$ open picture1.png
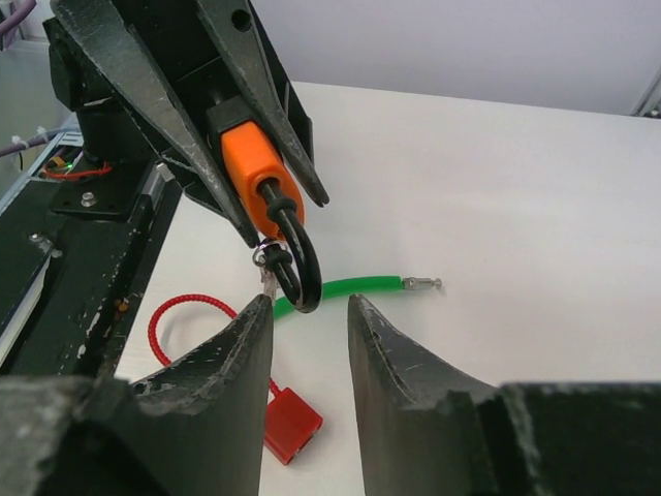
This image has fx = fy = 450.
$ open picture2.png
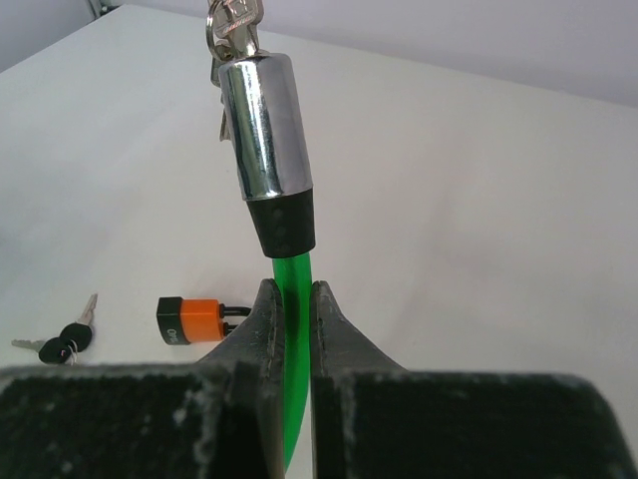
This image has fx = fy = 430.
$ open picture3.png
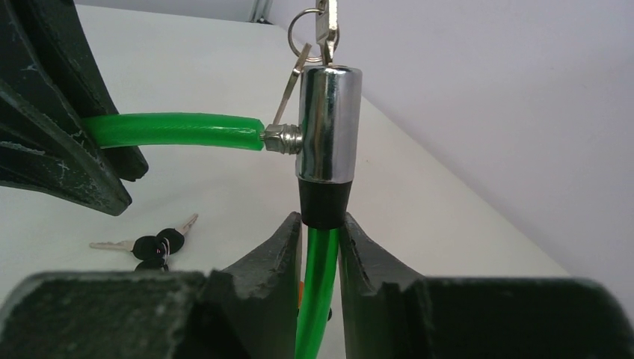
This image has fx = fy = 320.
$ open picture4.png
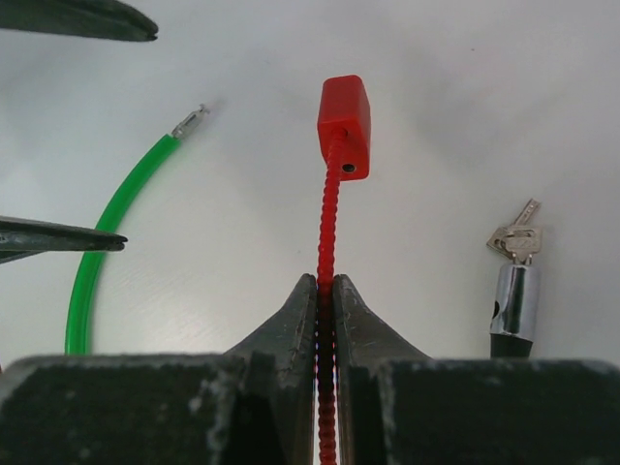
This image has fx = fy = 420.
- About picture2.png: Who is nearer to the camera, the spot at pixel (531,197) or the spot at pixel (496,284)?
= spot at pixel (496,284)
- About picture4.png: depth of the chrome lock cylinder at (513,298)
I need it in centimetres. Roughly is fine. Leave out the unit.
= 22
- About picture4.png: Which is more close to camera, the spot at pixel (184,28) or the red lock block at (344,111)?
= red lock block at (344,111)
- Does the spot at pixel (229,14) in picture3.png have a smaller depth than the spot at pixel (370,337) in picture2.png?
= No
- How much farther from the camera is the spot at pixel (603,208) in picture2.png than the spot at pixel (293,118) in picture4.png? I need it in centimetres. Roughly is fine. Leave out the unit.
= 9
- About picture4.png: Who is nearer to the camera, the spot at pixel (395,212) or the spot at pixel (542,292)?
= spot at pixel (542,292)
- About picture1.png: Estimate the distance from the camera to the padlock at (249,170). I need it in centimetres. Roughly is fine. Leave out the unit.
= 15
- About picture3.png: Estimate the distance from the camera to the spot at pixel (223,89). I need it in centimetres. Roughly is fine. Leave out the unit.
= 49
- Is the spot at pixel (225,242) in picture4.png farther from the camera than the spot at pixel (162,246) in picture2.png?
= No
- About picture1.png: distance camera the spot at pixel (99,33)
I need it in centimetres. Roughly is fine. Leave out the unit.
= 17
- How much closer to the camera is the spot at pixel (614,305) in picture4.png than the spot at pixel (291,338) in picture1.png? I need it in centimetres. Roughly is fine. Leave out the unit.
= 11
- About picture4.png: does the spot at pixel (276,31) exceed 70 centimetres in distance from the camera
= No
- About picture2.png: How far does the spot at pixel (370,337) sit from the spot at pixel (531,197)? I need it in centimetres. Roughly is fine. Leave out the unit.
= 22
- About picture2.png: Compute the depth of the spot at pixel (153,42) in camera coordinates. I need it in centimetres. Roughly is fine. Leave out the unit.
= 65
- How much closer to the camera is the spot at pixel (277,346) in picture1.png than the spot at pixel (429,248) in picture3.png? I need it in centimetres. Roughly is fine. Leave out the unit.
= 10
